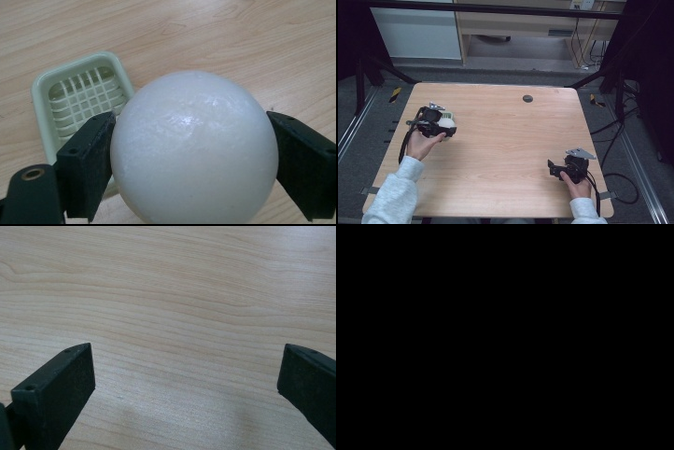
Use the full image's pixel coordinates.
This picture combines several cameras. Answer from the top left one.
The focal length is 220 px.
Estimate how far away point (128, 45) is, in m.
0.252
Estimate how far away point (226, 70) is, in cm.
23.9
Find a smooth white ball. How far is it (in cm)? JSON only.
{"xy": [193, 153], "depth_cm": 7.2}
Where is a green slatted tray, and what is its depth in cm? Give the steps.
Location: (81, 100)
Edge pixels: (38, 125), (120, 63)
Size in the image = sqrt((120 - 38)^2 + (125 - 63)^2) = 103 px
Real size ≈ 8.9 cm
Depth = focal length * real size / size in the image = 220 * 8.9 / 103 = 19.0 cm
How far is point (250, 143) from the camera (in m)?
0.075
